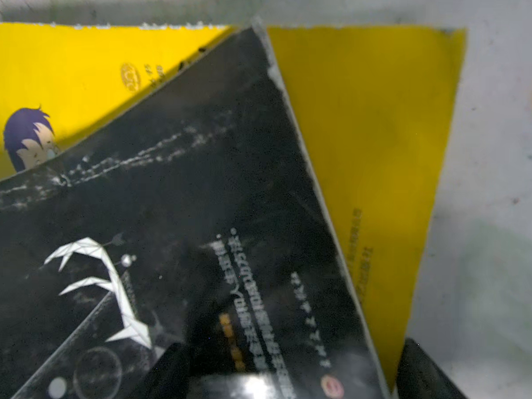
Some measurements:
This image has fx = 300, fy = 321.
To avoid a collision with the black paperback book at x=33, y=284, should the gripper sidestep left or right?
Right.
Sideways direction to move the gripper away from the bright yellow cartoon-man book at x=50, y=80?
Right.
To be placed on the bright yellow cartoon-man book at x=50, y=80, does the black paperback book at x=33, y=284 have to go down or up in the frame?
Up.
